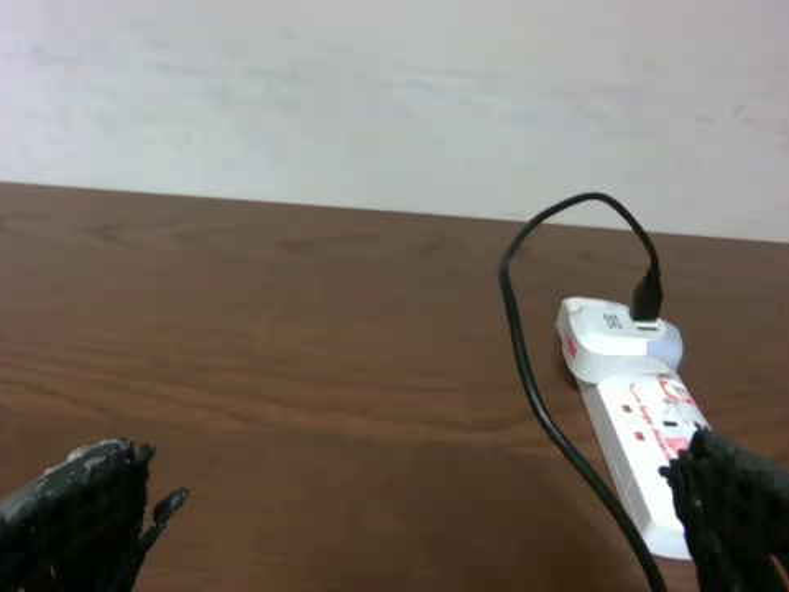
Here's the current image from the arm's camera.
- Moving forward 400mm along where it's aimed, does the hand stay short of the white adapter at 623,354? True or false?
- false
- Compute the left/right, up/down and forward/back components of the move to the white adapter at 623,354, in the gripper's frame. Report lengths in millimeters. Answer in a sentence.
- Move the gripper 136mm right, 100mm down and 213mm forward.
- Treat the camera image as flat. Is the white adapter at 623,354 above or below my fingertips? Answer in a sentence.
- The white adapter at 623,354 appears above the fingertips in the camera image.
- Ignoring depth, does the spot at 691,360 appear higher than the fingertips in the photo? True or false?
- True.
